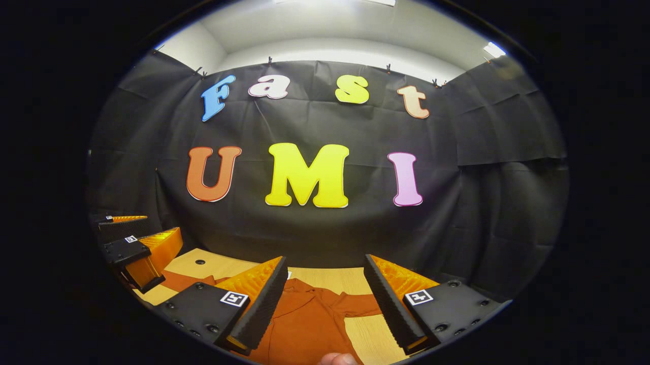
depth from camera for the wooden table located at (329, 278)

24.4 in.

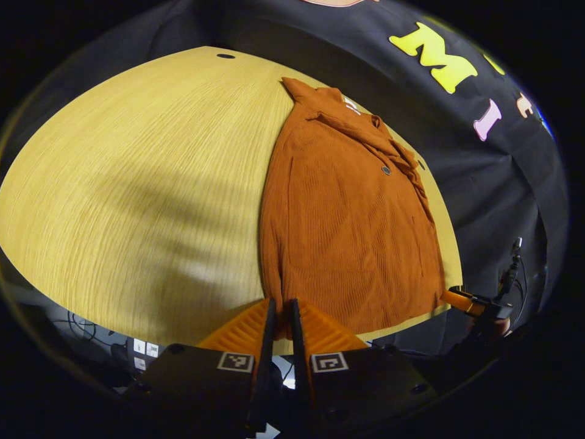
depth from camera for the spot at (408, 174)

16.8 in.

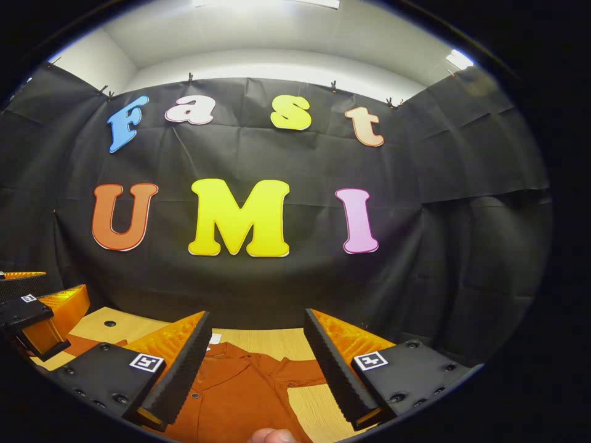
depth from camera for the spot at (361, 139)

36.1 in.

